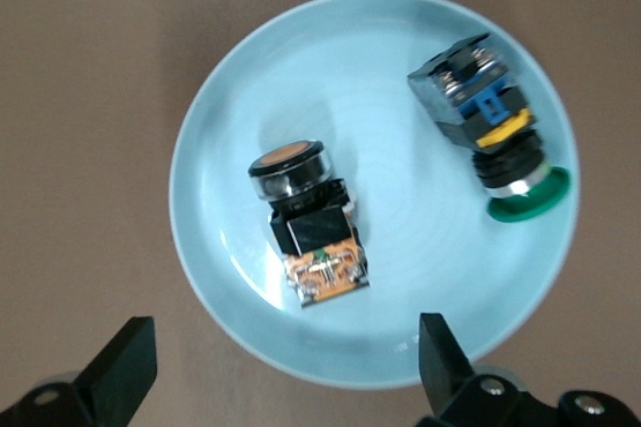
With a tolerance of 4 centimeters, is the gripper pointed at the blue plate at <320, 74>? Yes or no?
no

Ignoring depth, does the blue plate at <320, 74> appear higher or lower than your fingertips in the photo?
higher

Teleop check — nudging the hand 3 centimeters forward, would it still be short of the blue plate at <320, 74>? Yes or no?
yes

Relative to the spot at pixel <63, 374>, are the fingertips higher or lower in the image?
higher

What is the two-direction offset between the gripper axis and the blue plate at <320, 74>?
right 1.2 centimeters; up 9.6 centimeters

